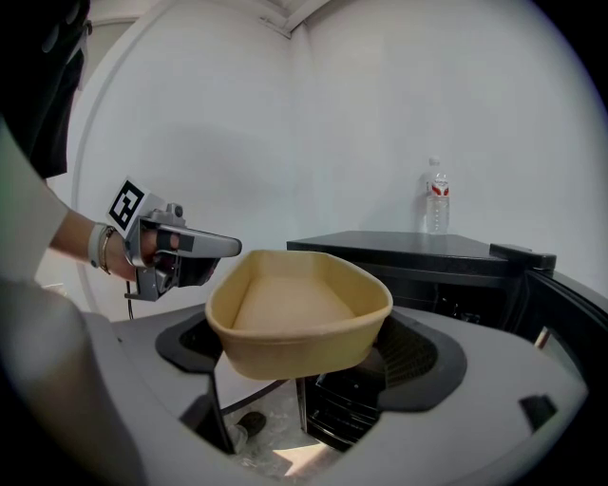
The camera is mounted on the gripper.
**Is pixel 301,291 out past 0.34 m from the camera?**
nope

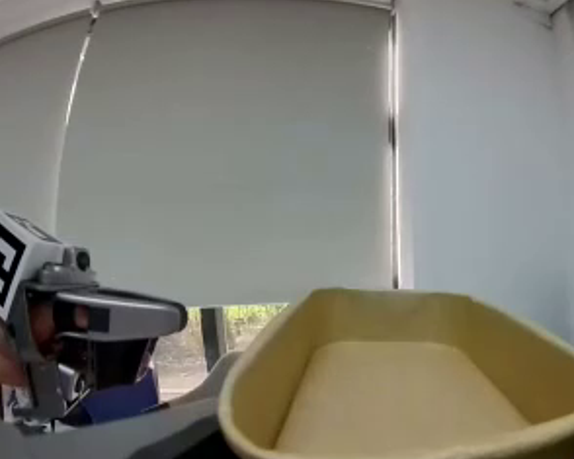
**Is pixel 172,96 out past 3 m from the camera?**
nope

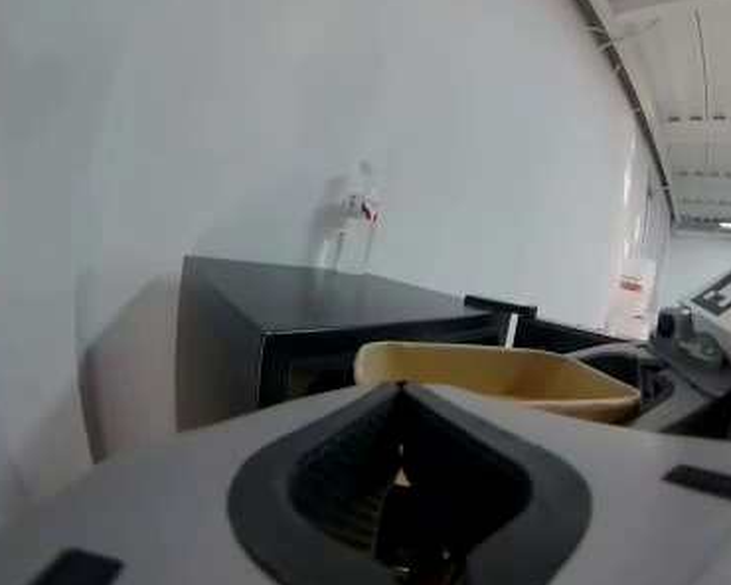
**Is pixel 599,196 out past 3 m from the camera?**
nope

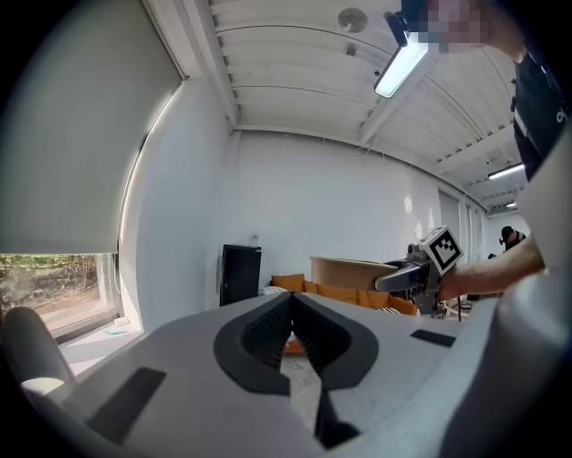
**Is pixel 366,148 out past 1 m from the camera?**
yep

